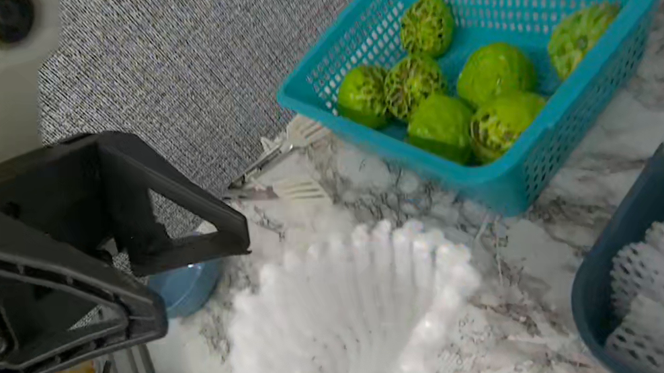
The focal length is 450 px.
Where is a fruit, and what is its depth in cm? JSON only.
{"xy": [429, 19], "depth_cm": 55.8}
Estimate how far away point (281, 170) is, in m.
0.67
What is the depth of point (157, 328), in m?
0.15
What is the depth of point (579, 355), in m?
0.33
